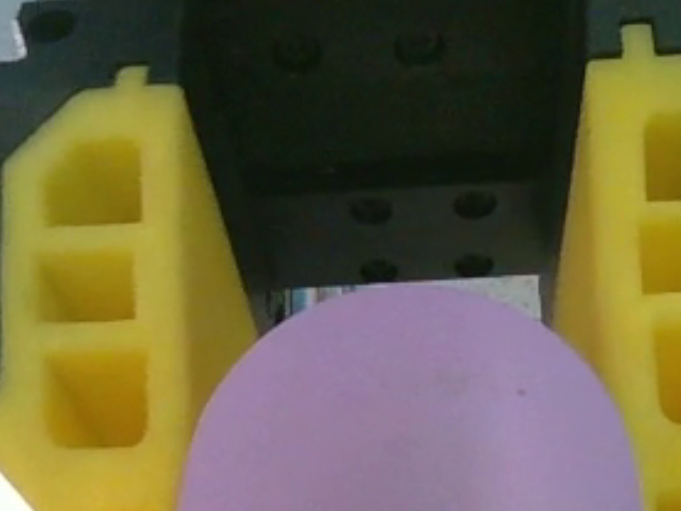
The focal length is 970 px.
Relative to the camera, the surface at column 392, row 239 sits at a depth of 154 mm.
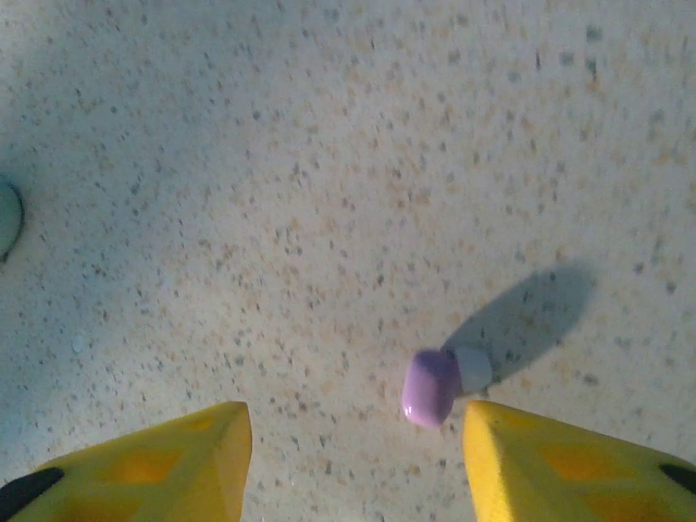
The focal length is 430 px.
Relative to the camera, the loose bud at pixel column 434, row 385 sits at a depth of 121 mm.
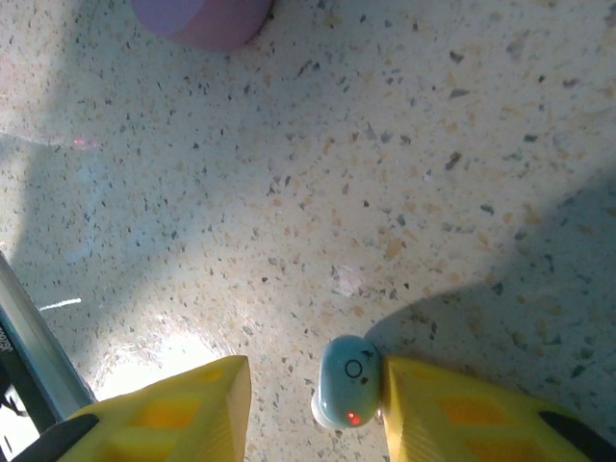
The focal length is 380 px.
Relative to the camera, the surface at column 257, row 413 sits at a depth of 127 mm.
